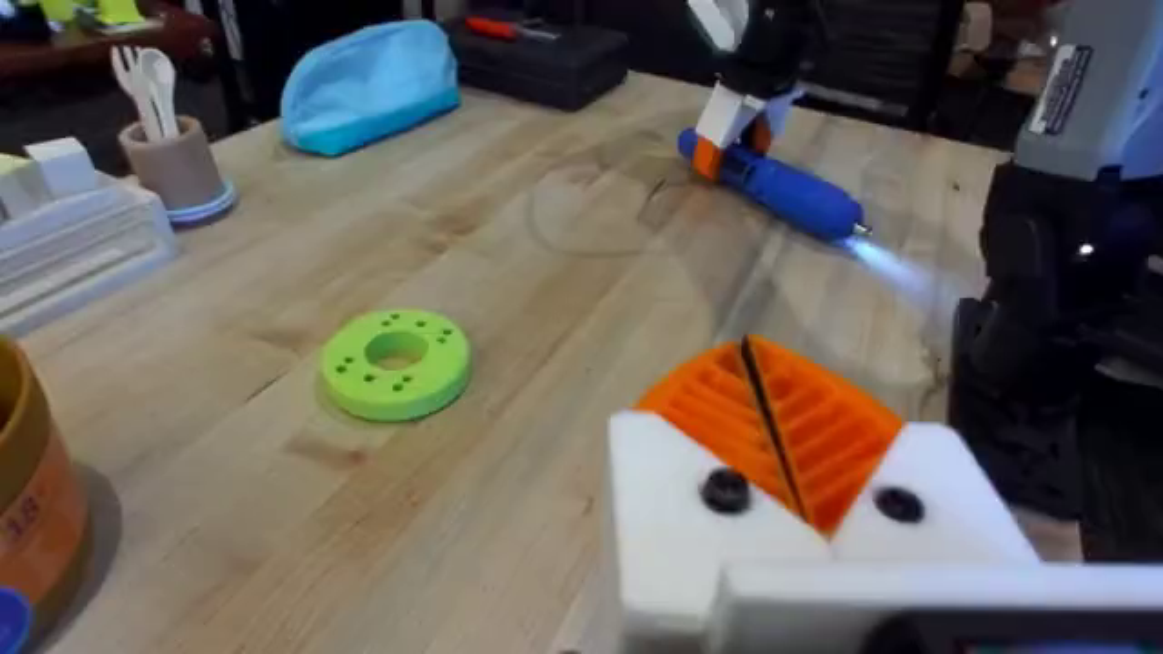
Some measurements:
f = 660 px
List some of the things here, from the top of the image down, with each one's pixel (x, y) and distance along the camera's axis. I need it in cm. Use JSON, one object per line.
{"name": "red screwdriver", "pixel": [486, 26], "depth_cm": 81.1}
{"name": "white plastic fork", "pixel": [124, 59], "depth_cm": 51.8}
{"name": "black case", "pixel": [584, 64], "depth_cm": 78.3}
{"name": "blue fabric pouch", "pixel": [355, 89], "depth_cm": 66.7}
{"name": "white cube", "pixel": [66, 168], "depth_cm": 45.2}
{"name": "brown cup", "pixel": [182, 171], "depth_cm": 51.8}
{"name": "lime green ring", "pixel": [440, 351], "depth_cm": 40.8}
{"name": "brown cup", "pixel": [46, 535], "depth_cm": 26.2}

